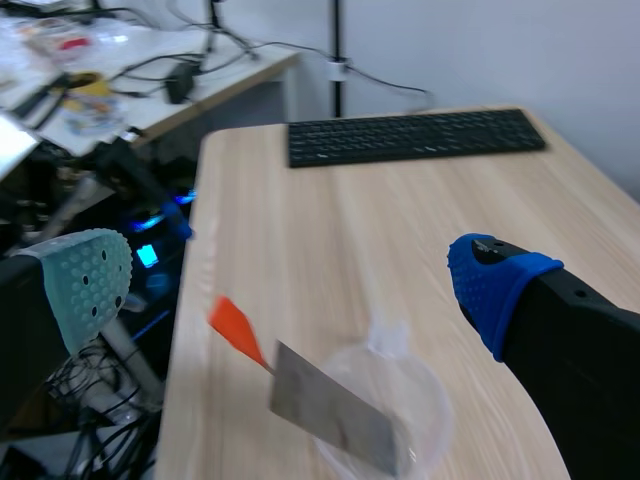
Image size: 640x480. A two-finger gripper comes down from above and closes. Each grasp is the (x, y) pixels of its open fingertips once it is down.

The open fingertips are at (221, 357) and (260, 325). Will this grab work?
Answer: Yes

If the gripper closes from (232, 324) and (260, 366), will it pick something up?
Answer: No

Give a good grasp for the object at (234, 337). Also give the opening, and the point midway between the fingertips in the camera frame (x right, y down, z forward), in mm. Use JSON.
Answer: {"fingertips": [[222, 359], [263, 326]], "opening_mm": 47, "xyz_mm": [-76, 97, 361]}

